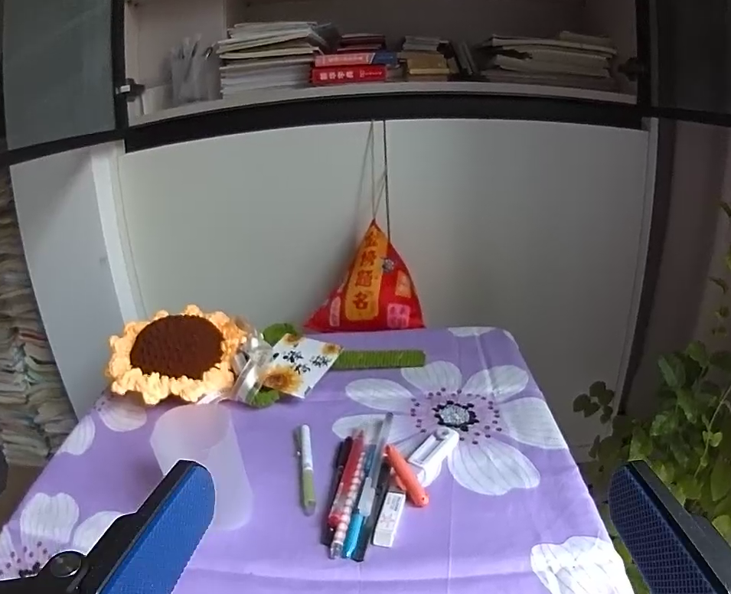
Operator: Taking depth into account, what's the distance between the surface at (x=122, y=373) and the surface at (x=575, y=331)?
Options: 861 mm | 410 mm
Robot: 861 mm
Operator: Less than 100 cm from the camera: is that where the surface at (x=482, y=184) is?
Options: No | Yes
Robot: Yes
